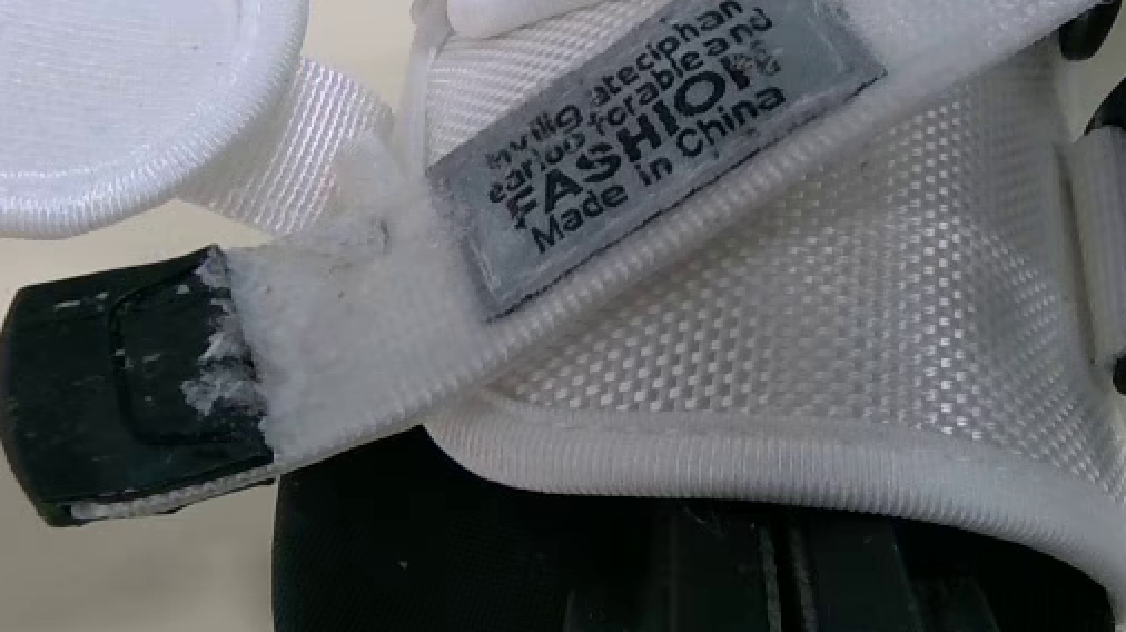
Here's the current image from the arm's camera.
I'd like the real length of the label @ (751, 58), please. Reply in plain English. The object referred to as the label @ (751, 58) is roughly 3.7 centimetres long.
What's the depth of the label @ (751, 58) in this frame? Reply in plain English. The distance from the camera to the label @ (751, 58) is 7.3 centimetres.
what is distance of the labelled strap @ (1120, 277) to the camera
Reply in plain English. The distance between the lens and the labelled strap @ (1120, 277) is 10.1 centimetres.
